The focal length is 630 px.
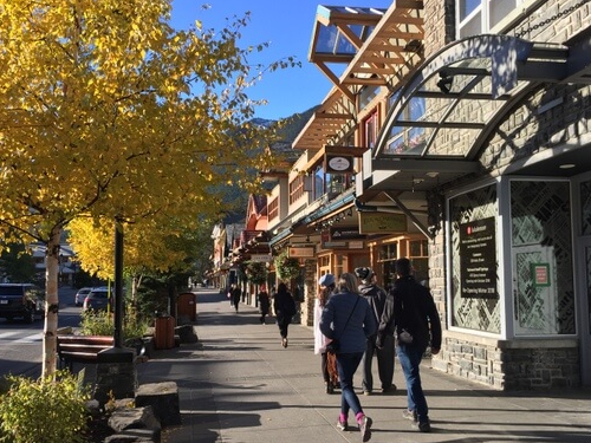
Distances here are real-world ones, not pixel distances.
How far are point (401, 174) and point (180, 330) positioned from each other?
32.0 ft

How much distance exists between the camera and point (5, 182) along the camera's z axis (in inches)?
225

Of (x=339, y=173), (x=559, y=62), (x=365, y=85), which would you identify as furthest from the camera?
(x=365, y=85)

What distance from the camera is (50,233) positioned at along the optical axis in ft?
21.7

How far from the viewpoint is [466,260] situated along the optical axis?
32.4ft

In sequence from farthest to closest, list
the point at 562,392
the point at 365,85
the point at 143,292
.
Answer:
the point at 143,292 > the point at 365,85 > the point at 562,392

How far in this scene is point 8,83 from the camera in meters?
5.90

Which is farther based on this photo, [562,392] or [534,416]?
[562,392]

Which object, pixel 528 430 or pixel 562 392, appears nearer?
pixel 528 430

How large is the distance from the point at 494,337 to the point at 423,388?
1226 mm

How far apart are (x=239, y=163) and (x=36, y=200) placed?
2.22 m

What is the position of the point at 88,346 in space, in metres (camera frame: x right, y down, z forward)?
(-3.43, 2.07, 10.35)

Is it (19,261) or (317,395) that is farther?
(19,261)

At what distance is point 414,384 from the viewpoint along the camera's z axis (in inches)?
251

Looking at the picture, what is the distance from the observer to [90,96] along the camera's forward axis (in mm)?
6288

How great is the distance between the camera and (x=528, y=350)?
856cm

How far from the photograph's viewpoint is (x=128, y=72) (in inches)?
259

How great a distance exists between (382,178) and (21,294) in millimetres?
23076

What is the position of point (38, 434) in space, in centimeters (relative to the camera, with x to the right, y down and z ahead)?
(-201, 166, 487)

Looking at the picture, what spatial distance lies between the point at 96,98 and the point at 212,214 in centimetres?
181

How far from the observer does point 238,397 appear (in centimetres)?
892

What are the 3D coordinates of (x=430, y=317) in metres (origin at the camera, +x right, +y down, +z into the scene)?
(1.42, 1.01, 6.64)

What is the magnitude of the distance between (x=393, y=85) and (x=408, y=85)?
712 cm
